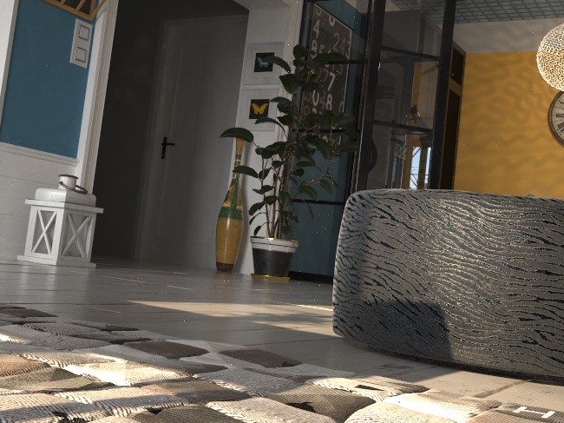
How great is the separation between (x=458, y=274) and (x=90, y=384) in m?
0.80

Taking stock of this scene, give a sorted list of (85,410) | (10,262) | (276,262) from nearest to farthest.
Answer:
(85,410), (10,262), (276,262)

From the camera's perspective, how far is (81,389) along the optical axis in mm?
795

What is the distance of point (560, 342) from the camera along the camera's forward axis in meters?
1.38

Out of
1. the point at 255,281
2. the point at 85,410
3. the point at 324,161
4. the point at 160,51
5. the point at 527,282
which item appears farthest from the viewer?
the point at 160,51

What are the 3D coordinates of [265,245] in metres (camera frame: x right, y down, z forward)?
(-0.12, 0.24, 5.43)

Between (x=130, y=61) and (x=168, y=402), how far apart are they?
708 centimetres

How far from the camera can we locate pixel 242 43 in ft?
22.9

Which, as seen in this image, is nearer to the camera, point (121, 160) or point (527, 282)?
point (527, 282)

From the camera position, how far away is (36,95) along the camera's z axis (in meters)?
4.18

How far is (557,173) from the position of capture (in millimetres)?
7794

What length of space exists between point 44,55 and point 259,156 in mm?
2416

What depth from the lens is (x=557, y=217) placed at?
4.56ft

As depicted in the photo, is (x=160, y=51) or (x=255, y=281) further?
(x=160, y=51)

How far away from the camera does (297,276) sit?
20.2 feet

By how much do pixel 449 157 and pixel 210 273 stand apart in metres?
3.68

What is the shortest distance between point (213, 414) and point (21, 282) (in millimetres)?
1880

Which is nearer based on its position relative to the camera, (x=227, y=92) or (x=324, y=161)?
(x=324, y=161)

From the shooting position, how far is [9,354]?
3.02ft

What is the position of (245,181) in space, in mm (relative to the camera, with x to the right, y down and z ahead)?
(-297, -252, 6351)

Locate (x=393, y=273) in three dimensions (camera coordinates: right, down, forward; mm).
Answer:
(218, 120, 1498)

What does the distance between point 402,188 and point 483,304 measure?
423 centimetres

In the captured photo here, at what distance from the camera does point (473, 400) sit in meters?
1.00
